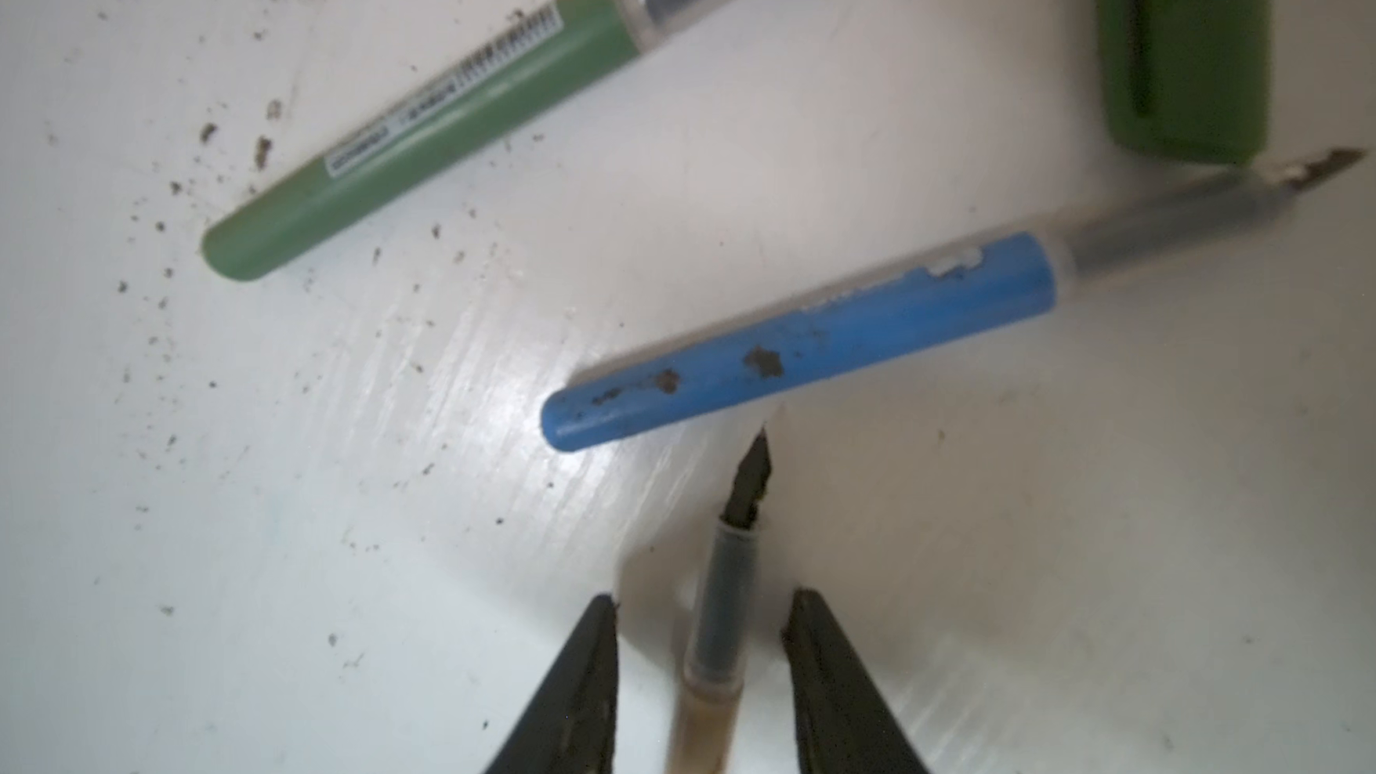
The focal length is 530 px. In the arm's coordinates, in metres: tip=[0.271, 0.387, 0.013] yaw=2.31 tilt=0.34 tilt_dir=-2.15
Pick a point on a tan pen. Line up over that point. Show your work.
Tan pen: pixel (718, 633)
Going straight down, the gripper lands at: (700, 623)
Error right in the image ~ 0.003 m
Error up in the image ~ -0.001 m
Image right, in the arm's axes = (cos(yaw), sin(yaw)) = (cos(2.31), sin(2.31)) = (-0.674, 0.739)
Image up, in the arm's axes = (-sin(yaw), cos(yaw)) = (-0.739, -0.674)
Move = error right * image right + error up * image up = 0.003 * (-0.674, 0.739) + (-0.001) * (-0.739, -0.674) = (-0.001, 0.003) m
Goal = tip + move = (0.271, 0.387) + (-0.001, 0.003) = (0.270, 0.390) m
Length of the move = sqrt((-0.001)**2 + 0.003**2) = 0.003 m
Lined up before the move (within 0.02 m)? 0.003 < 0.02, so yes
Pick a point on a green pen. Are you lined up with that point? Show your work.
Green pen: pixel (440, 113)
Going straight down, the gripper lands at: (700, 623)
Error right in the image ~ -0.038 m
Error up in the image ~ 0.082 m
Image right, in the arm's axes = (cos(yaw), sin(yaw)) = (cos(2.31), sin(2.31)) = (-0.674, 0.739)
Image up, in the arm's axes = (-sin(yaw), cos(yaw)) = (-0.739, -0.674)
Move = error right * image right + error up * image up = -0.038 * (-0.674, 0.739) + 0.082 * (-0.739, -0.674) = (-0.035, -0.083) m
Goal = tip + move = (0.271, 0.387) + (-0.035, -0.083) = (0.236, 0.304) m
Length of the move = sqrt((-0.035)**2 + (-0.083)**2) = 0.090 m
Lined up (within 0.02 m)? 0.090 >= 0.02, so no
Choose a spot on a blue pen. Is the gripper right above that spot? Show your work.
Blue pen: pixel (805, 338)
Going straight down, the gripper lands at: (700, 623)
Error right in the image ~ 0.016 m
Error up in the image ~ 0.050 m
Image right, in the arm's axes = (cos(yaw), sin(yaw)) = (cos(2.31), sin(2.31)) = (-0.674, 0.739)
Image up, in the arm's axes = (-sin(yaw), cos(yaw)) = (-0.739, -0.674)
Move = error right * image right + error up * image up = 0.016 * (-0.674, 0.739) + 0.050 * (-0.739, -0.674) = (-0.048, -0.022) m
Goal = tip + move = (0.271, 0.387) + (-0.048, -0.022) = (0.223, 0.365) m
Length of the move = sqrt((-0.048)**2 + (-0.022)**2) = 0.053 m
Lined up (within 0.02 m)? 0.053 >= 0.02, so no
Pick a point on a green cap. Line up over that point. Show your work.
Green cap: pixel (1182, 7)
Going straight down, the gripper lands at: (700, 623)
Error right in the image ~ 0.063 m
Error up in the image ~ 0.091 m
Image right, in the arm's axes = (cos(yaw), sin(yaw)) = (cos(2.31), sin(2.31)) = (-0.674, 0.739)
Image up, in the arm's axes = (-sin(yaw), cos(yaw)) = (-0.739, -0.674)
Move = error right * image right + error up * image up = 0.063 * (-0.674, 0.739) + 0.091 * (-0.739, -0.674) = (-0.110, -0.015) m
Goal = tip + move = (0.271, 0.387) + (-0.110, -0.015) = (0.161, 0.372) m
Length of the move = sqrt((-0.110)**2 + (-0.015)**2) = 0.111 m
Lined up before the move (within 0.02 m)? 0.111 >= 0.02, so no
